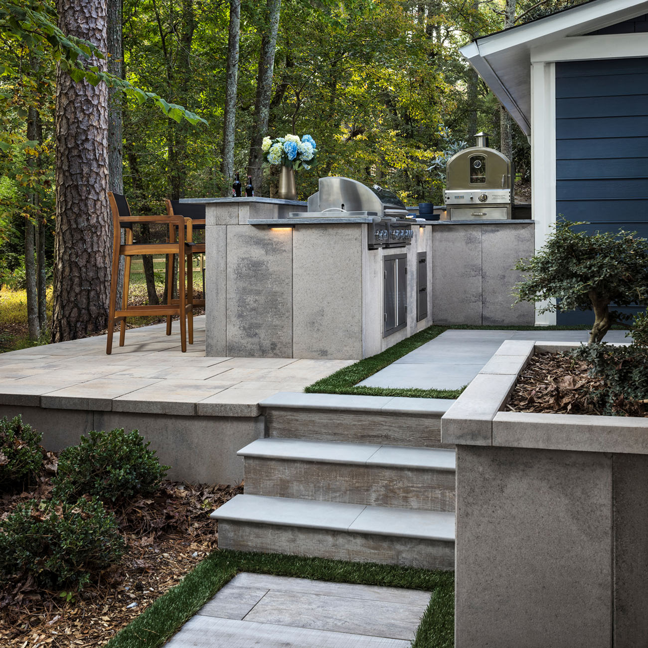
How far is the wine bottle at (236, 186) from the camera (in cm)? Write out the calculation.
Edges: (236, 172), (236, 196)
Real span ≈ 18.6 cm
Span in pixels = 196 − 172 = 24 px
Focal length ≈ 730 px
Distance = focal length × real span ÷ span in pixels = 730 × 18.6 ÷ 24 = 565.8 cm
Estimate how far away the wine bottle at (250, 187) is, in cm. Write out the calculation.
Edges: (248, 175), (249, 197)
Real span ≈ 16.7 cm
Span in pixels = √((249 − 248)² + (197 − 175)²) = 22 px
Distance = focal length × real span ÷ span in pixels = 730 × 16.7 ÷ 22 = 554.1 cm
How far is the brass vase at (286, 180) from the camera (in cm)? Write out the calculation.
Edges: (288, 166), (287, 199)
Real span ≈ 26.6 cm
Span in pixels = √((288 − 287)² + (199 − 166)²) = 33 px
Distance = focal length × real span ÷ span in pixels = 730 × 26.6 ÷ 33 = 588.4 cm
